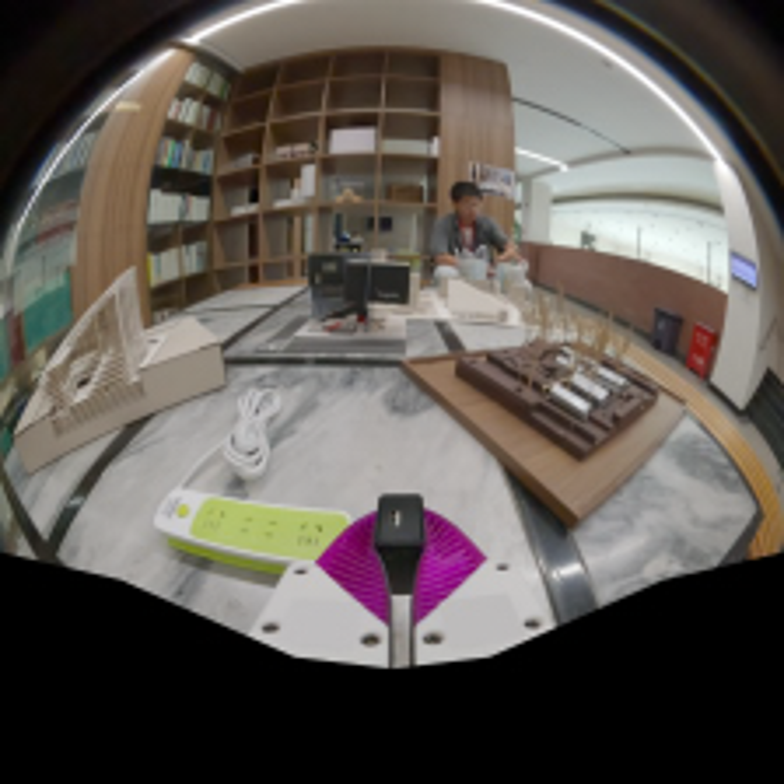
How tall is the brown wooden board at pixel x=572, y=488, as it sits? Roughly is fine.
2 cm.
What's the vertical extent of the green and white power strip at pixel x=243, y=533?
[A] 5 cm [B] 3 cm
[B] 3 cm
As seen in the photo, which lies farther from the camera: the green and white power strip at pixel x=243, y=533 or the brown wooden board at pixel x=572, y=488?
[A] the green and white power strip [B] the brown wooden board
[B] the brown wooden board
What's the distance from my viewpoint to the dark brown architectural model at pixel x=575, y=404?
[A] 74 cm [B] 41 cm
[B] 41 cm
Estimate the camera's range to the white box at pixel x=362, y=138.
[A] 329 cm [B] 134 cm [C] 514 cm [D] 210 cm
[D] 210 cm
